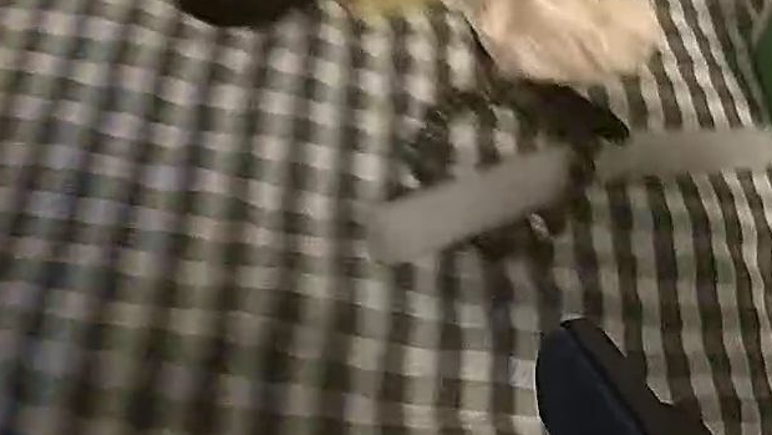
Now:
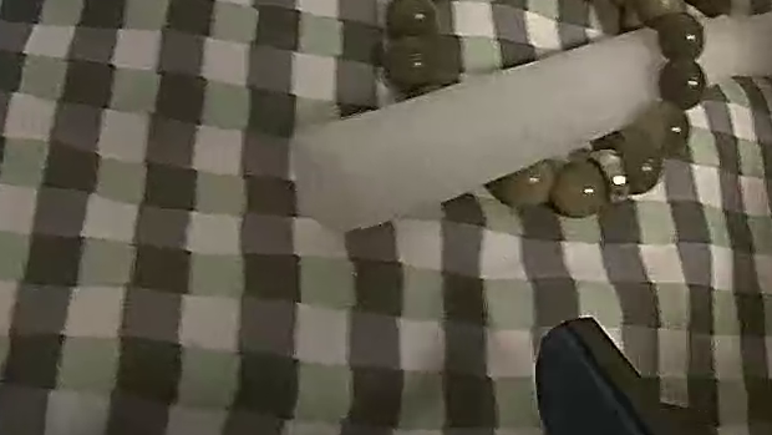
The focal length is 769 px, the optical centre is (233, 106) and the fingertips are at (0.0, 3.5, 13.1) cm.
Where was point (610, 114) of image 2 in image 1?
[542, 195]
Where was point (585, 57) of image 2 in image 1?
[532, 160]
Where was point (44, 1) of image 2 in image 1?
[208, 118]
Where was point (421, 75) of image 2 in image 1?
[432, 169]
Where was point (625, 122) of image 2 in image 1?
[551, 202]
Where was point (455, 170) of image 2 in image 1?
[451, 226]
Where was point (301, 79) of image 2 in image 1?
[362, 168]
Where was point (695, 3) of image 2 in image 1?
[600, 128]
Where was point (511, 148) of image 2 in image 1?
[483, 216]
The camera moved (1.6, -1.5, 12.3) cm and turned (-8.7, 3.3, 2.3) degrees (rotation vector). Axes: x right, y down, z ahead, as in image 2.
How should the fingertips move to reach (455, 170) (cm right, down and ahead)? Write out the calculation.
Same point in image 1: (451, 226)
Lens distortion: too large to triangulate
Estimated depth ≈ 13.8 cm
Right of the camera = (x - centre x) × depth / focal length = (455 - 233) × 13.8 / 769 = 4.0 cm
Down from the camera = (y - centre y) × depth / focal length = (170 - 106) × 13.8 / 769 = 1.1 cm
From the fingertips = (right, down, depth) - fingertips = (4.0, 1.1, 13.8) - (0.0, 3.5, 13.1) = (4.0, -2.4, 0.7) cm
Would closing now pinch that exact spot? no
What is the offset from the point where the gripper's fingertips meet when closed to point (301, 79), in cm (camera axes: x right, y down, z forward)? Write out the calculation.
Same point in image 1: (362, 168)
Lens distortion: too large to triangulate
Estimated depth ≈ 15.6 cm
Right of the camera = (x - centre x) × depth / focal length = (301 - 233) × 15.6 / 769 = 1.4 cm
Down from the camera = (y - centre y) × depth / focal length = (79 - 106) × 15.6 / 769 = -0.5 cm
From the fingertips = (right, down, depth) - fingertips = (1.4, -0.5, 15.6) - (0.0, 3.5, 13.1) = (1.4, -4.0, 2.5) cm
Would closing now pinch that exact spot? no
